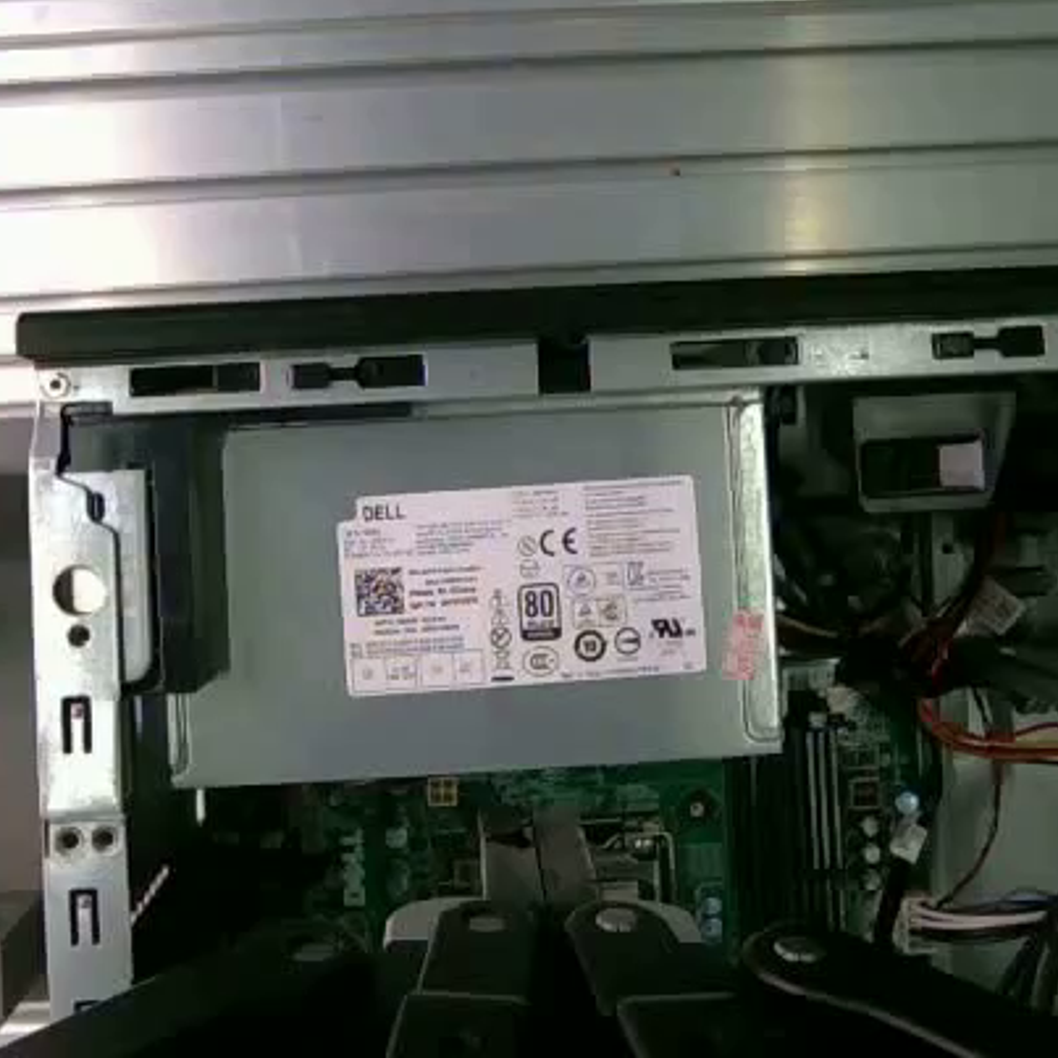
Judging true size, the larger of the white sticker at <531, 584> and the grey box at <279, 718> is the grey box.
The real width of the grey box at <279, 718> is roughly 75 mm.
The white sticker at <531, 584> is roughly 41 mm across.
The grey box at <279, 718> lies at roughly 220 mm from the camera.
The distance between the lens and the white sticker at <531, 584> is 222 mm.
